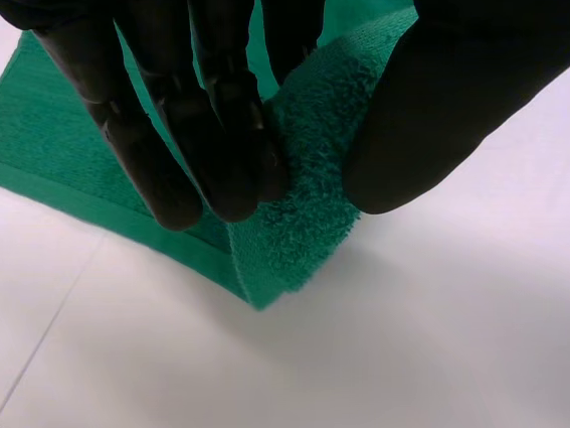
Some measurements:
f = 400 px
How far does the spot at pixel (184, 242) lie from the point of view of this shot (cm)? 23.3 centimetres
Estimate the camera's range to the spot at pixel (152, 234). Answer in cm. 24.1 centimetres
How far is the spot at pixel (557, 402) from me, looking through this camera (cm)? 17.1 centimetres
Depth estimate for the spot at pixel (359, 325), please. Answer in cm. 19.7 centimetres
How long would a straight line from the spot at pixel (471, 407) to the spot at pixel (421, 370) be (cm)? 2.6 centimetres
